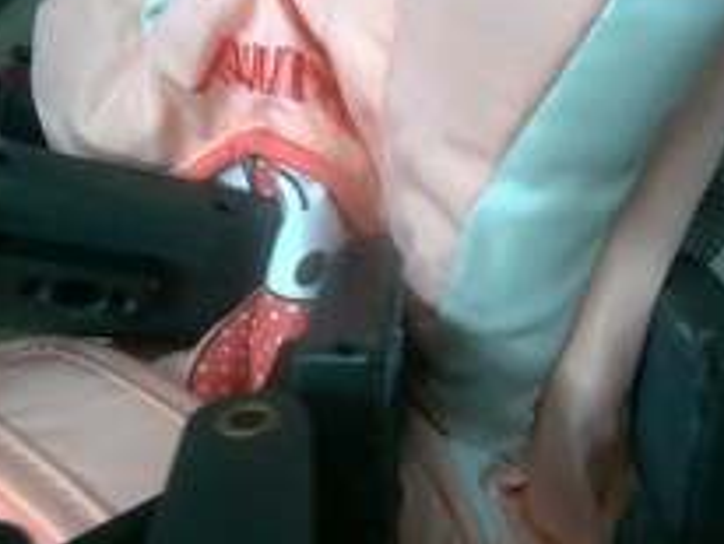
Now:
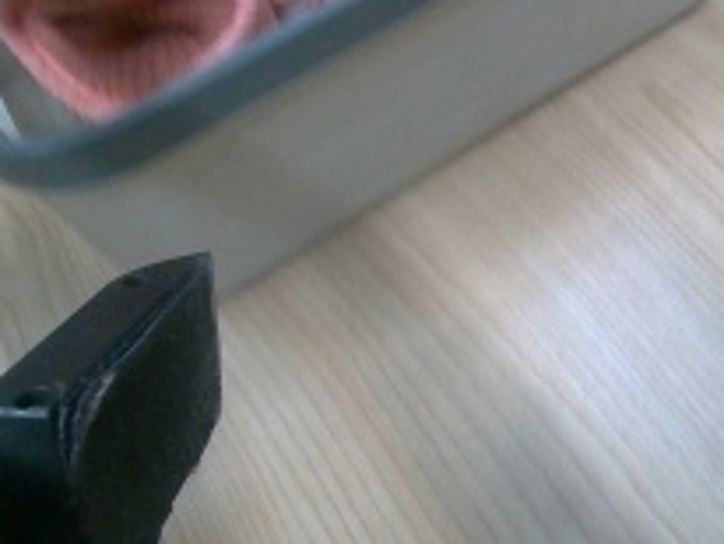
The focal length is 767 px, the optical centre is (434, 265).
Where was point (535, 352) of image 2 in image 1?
out of view
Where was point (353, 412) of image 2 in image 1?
out of view
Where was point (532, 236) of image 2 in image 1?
out of view
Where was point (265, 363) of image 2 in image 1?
out of view
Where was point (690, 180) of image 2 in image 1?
out of view
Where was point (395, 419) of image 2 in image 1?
out of view
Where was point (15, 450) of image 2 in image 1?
on the gripper
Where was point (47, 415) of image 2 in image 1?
on the gripper
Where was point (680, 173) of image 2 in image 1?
out of view
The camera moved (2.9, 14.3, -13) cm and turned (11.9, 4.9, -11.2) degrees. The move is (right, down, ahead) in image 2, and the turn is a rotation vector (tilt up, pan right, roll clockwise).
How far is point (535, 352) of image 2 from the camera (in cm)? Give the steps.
Match in image 1: out of view, so can't triangulate
Depth by eye ≈ 22.5 cm
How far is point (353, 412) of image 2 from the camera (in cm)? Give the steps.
Match in image 1: out of view, so can't triangulate
Depth by eye ≈ 22.3 cm
